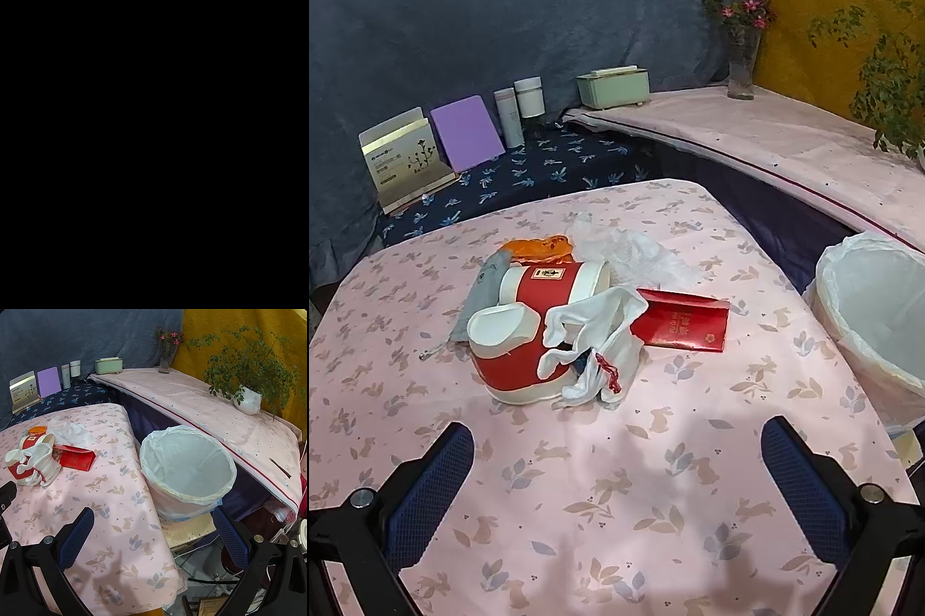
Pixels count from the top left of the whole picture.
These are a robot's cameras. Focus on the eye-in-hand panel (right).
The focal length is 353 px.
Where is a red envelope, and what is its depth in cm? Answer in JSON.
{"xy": [685, 322], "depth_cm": 32.5}
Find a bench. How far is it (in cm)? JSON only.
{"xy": [614, 519], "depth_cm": 22.1}
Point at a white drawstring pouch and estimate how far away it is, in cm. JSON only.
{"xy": [596, 342], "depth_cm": 25.6}
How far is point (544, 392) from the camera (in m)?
0.29
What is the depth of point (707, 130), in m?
0.66
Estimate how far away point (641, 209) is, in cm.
51.7
